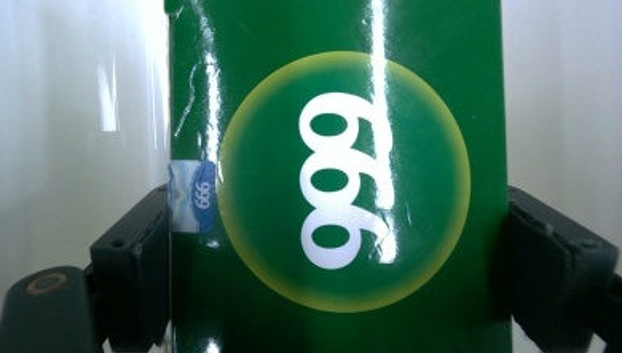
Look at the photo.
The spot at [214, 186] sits 7.6 centimetres from the camera.
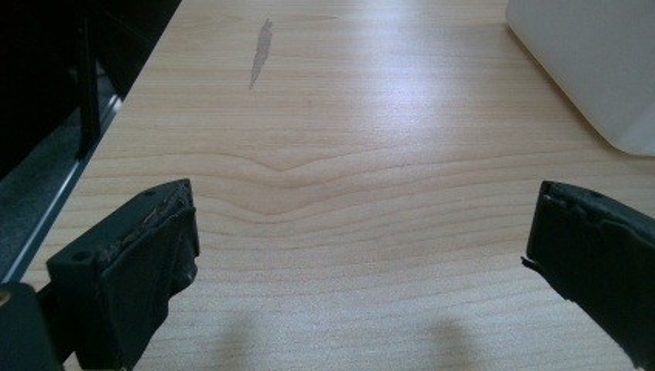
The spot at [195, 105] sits 18.2 centimetres from the camera.
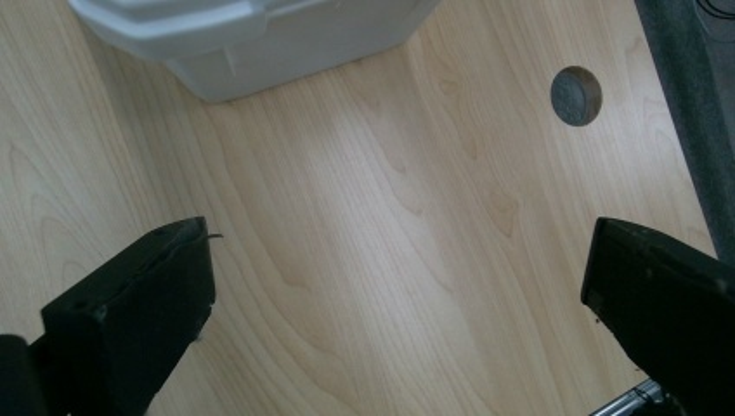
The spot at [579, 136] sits 30.7 centimetres from the camera.
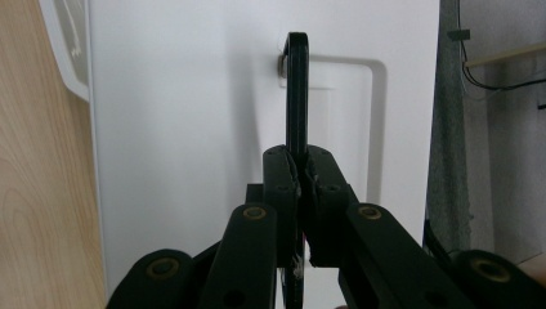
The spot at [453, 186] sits 134.1 centimetres from the camera.
